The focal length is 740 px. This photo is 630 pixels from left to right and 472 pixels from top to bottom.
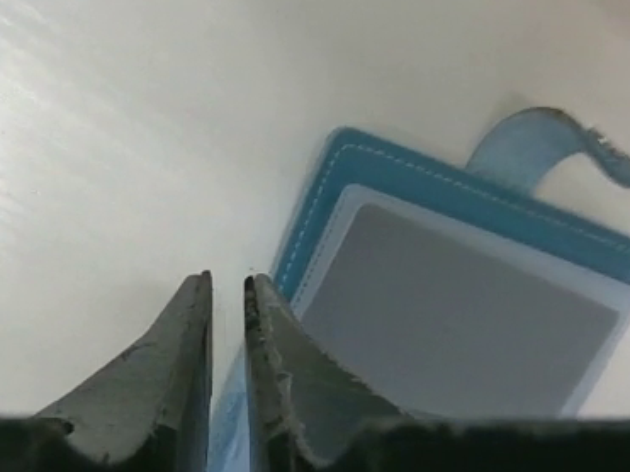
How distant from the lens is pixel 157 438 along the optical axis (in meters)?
0.069

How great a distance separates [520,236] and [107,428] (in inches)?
5.88

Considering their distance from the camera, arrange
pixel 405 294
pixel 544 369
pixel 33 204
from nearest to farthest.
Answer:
pixel 33 204 < pixel 405 294 < pixel 544 369

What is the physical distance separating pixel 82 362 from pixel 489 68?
131 mm

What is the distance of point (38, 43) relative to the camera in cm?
16.2

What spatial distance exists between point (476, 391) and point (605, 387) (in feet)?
0.170

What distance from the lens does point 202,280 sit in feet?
0.471

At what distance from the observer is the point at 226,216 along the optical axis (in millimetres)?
185

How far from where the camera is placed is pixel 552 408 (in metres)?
0.217

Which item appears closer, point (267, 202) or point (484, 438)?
point (484, 438)

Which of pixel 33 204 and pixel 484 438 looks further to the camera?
pixel 33 204

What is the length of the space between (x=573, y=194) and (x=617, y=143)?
0.019m

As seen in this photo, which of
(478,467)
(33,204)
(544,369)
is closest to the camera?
(478,467)

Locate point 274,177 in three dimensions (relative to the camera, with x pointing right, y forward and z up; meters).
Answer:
(-0.011, 0.187, 0.015)

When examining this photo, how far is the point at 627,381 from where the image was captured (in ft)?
0.775

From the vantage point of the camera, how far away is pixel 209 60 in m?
0.175

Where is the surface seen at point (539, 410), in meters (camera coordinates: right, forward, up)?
(0.062, 0.216, -0.049)

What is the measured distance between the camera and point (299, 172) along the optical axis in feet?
0.618

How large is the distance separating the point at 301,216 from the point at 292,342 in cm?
8.2

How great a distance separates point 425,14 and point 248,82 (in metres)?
0.049

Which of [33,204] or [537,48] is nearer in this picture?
[33,204]

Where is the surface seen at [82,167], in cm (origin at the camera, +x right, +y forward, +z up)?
(-5.6, 17.1, 1.7)

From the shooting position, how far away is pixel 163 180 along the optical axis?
0.178 meters
